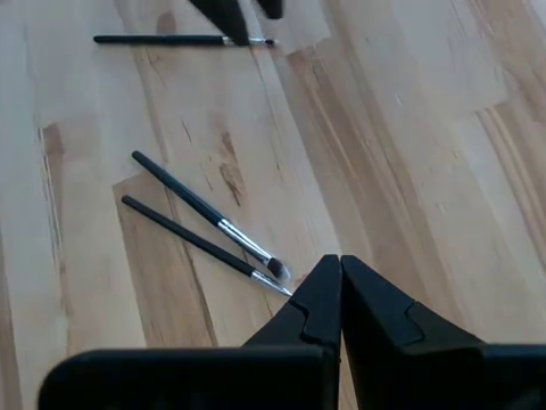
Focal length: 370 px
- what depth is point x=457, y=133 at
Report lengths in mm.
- 213 millimeters.
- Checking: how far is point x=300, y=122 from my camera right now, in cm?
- 24.0 centimeters.
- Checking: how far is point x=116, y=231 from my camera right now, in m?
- 0.256 meters.
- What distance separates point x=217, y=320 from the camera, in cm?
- 22.6 centimeters.
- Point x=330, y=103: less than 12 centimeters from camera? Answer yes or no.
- No.
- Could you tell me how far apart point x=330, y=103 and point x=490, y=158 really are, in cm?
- 10.4 centimeters.
